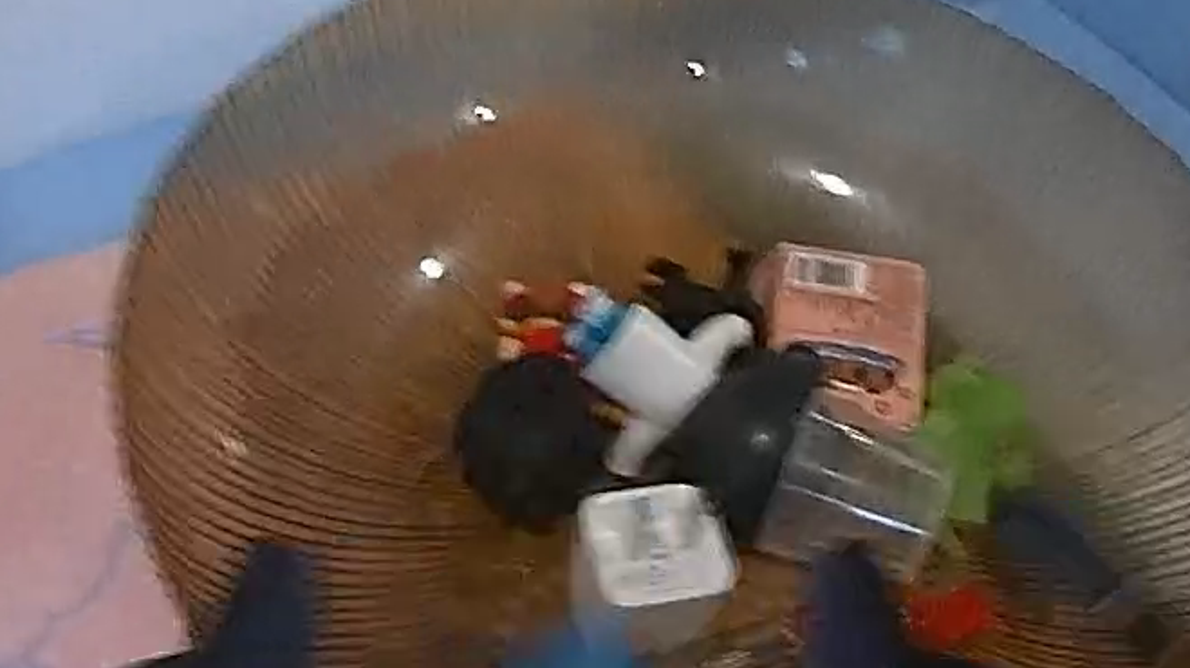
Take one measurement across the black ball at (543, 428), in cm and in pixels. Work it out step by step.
True size ≈ 3.6 cm
Edge pixels: (474, 495), (588, 385)
Apparent size = √((588 - 474)² + (495 - 385)²) = 158 px
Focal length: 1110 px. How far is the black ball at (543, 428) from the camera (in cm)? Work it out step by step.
Depth = focal length · true size / apparent size = 1110 · 3.6 / 158 = 25.3 cm
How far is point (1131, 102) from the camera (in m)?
0.45
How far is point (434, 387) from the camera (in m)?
0.27
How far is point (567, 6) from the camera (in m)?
0.30
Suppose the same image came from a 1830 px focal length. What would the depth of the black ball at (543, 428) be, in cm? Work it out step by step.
Depth = focal length · true size / apparent size = 1830 · 3.6 / 158 = 41.7 cm
